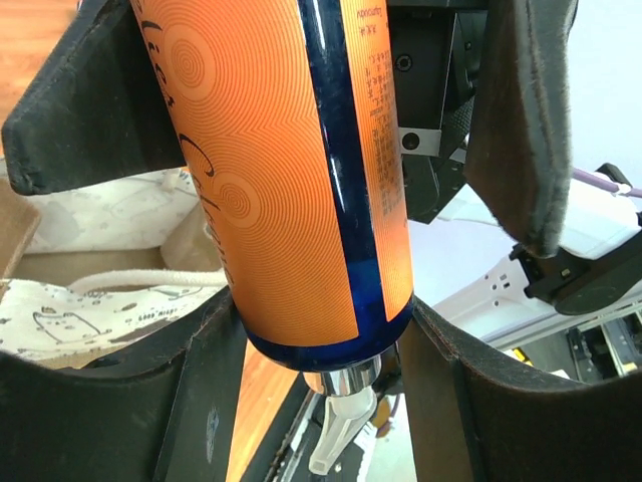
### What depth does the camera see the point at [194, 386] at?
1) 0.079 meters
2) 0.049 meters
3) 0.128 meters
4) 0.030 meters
1

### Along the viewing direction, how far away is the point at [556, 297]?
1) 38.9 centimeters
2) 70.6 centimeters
1

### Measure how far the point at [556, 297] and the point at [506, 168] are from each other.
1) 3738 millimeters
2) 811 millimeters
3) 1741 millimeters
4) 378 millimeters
4

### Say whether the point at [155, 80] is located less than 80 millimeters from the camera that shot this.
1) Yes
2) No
2

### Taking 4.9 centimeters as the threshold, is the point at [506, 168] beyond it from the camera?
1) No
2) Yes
2

